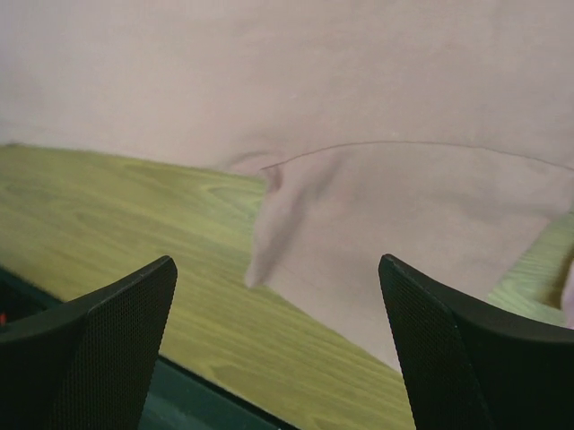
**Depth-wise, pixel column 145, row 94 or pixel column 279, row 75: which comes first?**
pixel column 279, row 75

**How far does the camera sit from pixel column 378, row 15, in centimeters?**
23.8 centimeters

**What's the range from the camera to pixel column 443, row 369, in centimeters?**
8.8 centimeters

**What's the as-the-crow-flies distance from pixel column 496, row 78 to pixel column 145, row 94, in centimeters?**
28.1 centimeters

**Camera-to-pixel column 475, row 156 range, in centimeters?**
22.9 centimeters

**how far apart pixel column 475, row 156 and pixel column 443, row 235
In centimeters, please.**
5.6 centimeters

